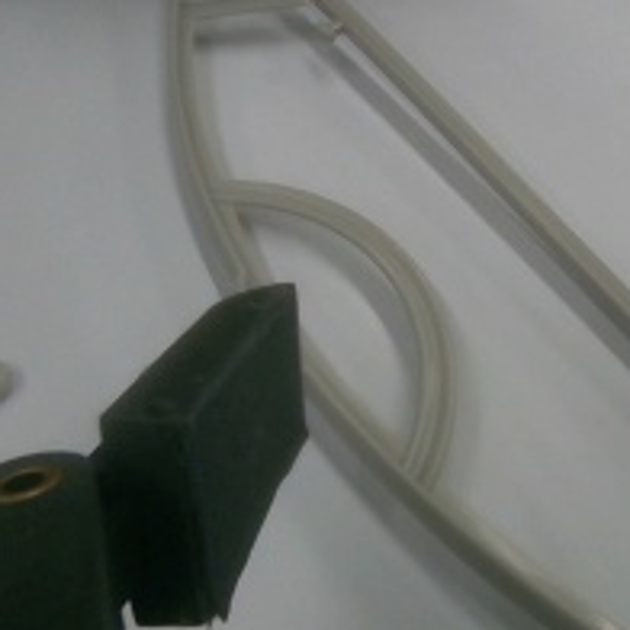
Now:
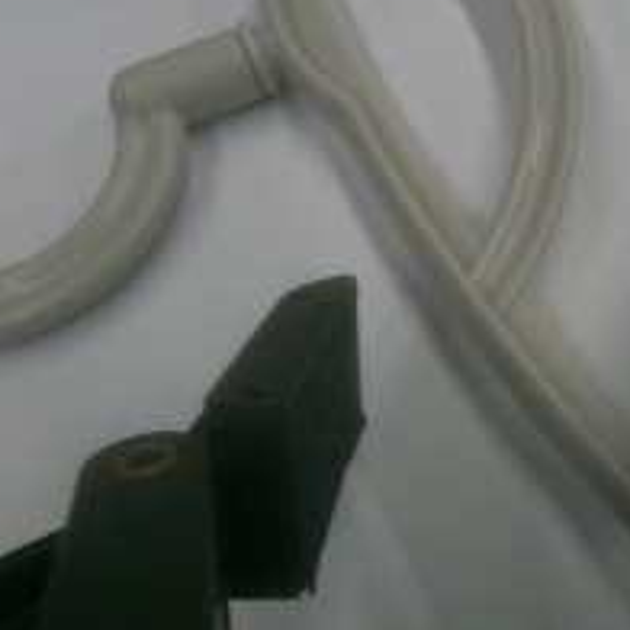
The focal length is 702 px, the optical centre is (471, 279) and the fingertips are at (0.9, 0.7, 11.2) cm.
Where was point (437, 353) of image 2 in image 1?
[389, 535]
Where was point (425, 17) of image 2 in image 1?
[343, 308]
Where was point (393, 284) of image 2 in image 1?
[349, 491]
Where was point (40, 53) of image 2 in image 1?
[72, 363]
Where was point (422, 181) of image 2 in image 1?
[360, 413]
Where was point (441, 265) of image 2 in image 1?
[382, 466]
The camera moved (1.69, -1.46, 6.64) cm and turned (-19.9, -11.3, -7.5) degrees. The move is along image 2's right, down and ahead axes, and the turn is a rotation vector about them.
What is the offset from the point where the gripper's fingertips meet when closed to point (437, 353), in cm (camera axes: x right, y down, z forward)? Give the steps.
Match in image 1: (389, 535)
Lens distortion: small
Without the rotation = (389, 535) rotated by (19.9, 11.3, 7.5) degrees = (515, 277)
Disparity in x = 515 − 437 = 78 px
Pixels from centre = 515 − 471 = 44 px
Depth = (focal length × move right − pixels from centre × move ahead) / disparity = (702 × 1.69 − 44 × 6.64) / 78 = (1186.38 − 292.16) / 78 = 894.22 / 78 = 11.5 cm
Right of the camera = (x − centre x) × depth / focal length = (437 − 471) × 11.5 / 702 = -0.6 cm
Down from the camera = (y − centre y) × depth / focal length = (353 − 279) × 11.5 / 702 = 1.2 cm
Offset = (right, down, depth) − fingertips = (-0.6, 1.2, 11.5) − (0.9, 0.7, 11.2) = (-1.5, 0.5, 0.3) cm
Between the fingers? yes
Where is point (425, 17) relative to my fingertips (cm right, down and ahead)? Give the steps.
Match in image 1: (343, 308)
Lens distortion: small
Without the rotation = (343, 308) rotated by (19.9, 11.3, 7.5) degrees = (495, 50)
Disparity in x = 495 − 425 = 70 px
Pixels from centre = 495 − 471 = 24 px
Depth = (focal length × move right − pixels from centre × move ahead) / disparity = (702 × 1.69 − 24 × 6.64) / 70 = (1186.38 − 159.36) / 70 = 1027.02 / 70 = 14.7 cm
Right of the camera = (x − centre x) × depth / focal length = (425 − 471) × 14.7 / 702 = -1.0 cm
Down from the camera = (y − centre y) × depth / focal length = (17 − 279) × 14.7 / 702 = -5.5 cm
Offset = (right, down, depth) − fingertips = (-1.0, -5.5, 14.7) − (0.9, 0.7, 11.2) = (-1.9, -6.2, 3.5) cm
Between the fingers? no
